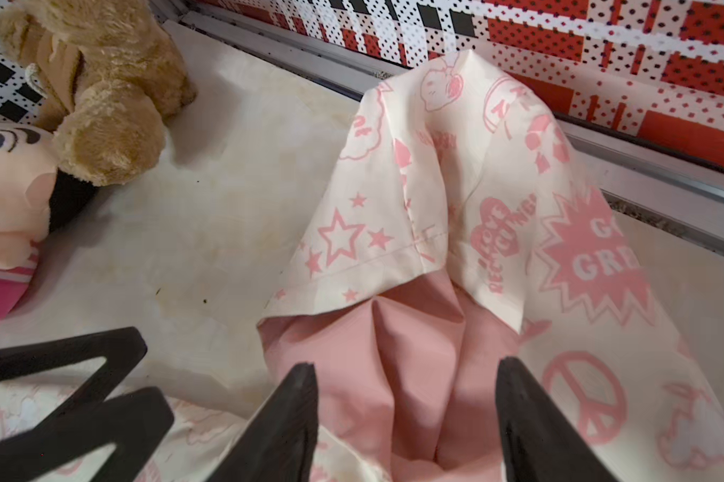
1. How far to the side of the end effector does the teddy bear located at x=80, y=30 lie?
left: 233 mm
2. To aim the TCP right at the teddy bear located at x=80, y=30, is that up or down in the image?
up
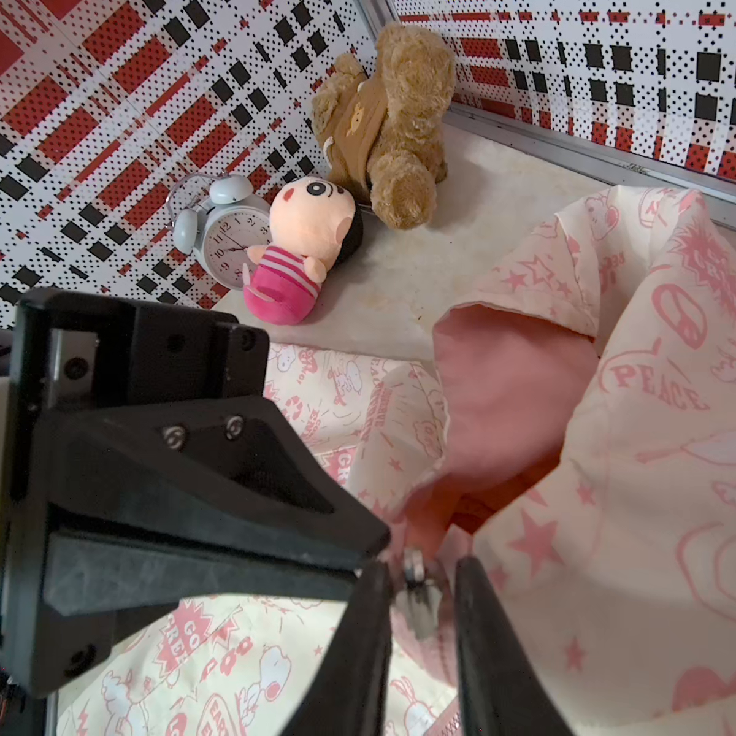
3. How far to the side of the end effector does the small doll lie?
left: 116 mm
